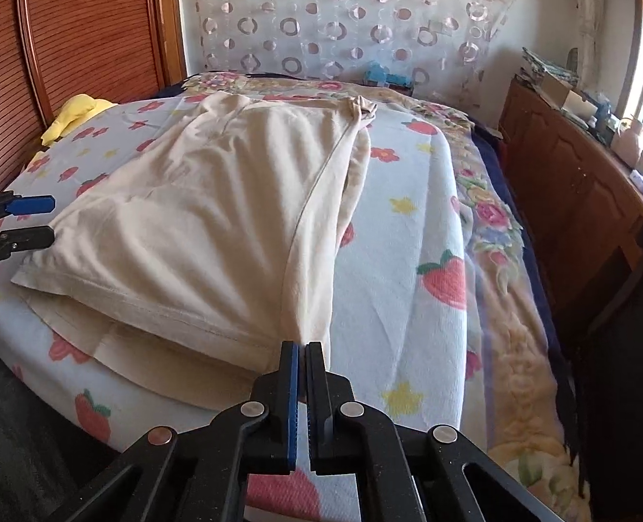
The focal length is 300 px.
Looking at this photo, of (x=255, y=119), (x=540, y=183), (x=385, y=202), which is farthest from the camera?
(x=540, y=183)

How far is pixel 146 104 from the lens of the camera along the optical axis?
0.43m

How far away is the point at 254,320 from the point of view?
147 millimetres

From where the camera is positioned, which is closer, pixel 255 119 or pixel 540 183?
pixel 255 119

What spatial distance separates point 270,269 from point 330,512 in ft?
0.43

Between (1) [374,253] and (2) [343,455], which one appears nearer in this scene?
(2) [343,455]

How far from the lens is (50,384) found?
0.387 ft

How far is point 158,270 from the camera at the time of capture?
0.16 m

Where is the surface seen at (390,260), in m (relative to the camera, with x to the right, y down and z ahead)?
(0.047, 0.000, 0.202)

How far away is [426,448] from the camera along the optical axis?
64 millimetres

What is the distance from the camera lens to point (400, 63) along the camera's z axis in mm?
1607

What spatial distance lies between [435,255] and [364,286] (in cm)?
6.4

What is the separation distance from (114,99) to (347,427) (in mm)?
1386

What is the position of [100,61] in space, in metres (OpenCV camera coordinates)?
(-0.832, -0.809, 0.733)

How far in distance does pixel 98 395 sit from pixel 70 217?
0.16 m

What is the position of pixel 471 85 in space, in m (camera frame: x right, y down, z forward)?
(1.003, -1.161, 1.550)

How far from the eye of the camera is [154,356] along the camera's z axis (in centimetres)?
14.2

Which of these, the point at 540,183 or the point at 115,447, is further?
the point at 540,183

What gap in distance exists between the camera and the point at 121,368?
13.4 centimetres

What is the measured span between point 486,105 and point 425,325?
2.10 m

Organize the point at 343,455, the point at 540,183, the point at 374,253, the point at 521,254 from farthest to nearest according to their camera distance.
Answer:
the point at 540,183, the point at 521,254, the point at 374,253, the point at 343,455

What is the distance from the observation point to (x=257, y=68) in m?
1.82

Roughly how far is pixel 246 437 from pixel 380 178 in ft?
0.81
